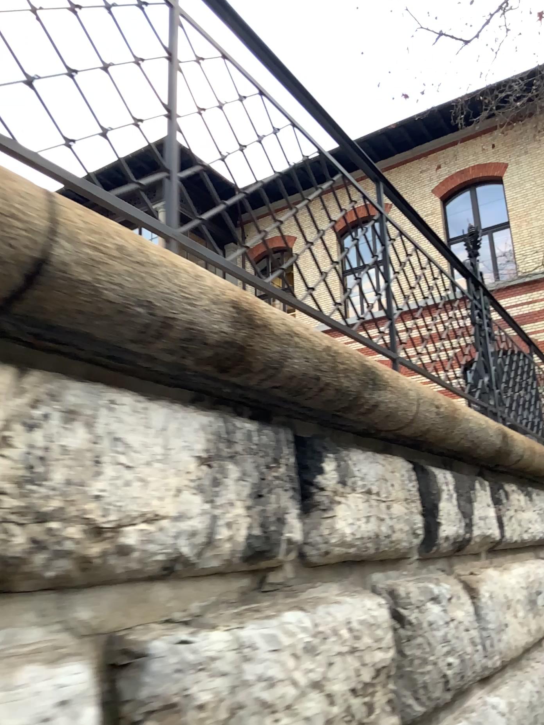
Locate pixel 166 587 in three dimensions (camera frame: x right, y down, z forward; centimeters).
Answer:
(-20, 42, 118)

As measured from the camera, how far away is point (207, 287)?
115 cm

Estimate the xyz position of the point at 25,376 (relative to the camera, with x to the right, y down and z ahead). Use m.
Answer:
(-0.37, 0.02, 0.94)

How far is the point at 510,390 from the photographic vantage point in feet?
13.0

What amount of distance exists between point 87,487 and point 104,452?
0.07 m

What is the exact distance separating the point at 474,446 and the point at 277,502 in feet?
4.57

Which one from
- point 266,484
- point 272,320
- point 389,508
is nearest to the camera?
point 272,320

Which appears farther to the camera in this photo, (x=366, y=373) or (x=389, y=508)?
(x=389, y=508)

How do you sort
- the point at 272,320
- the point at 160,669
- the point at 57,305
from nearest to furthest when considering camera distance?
the point at 57,305 < the point at 160,669 < the point at 272,320

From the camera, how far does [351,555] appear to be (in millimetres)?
1729

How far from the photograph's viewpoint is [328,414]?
174 centimetres

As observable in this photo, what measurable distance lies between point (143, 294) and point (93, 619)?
532mm

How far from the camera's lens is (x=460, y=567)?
8.17ft

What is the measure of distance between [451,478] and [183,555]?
1.59 meters

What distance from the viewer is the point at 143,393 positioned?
123cm

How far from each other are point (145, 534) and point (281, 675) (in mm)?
424

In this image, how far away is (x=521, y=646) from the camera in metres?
2.81

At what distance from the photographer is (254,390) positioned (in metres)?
1.47

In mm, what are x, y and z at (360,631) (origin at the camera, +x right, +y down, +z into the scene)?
(220, 670, 1561)

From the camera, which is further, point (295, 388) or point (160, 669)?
point (295, 388)

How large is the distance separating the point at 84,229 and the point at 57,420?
0.97ft

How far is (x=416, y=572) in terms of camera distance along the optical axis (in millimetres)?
2100
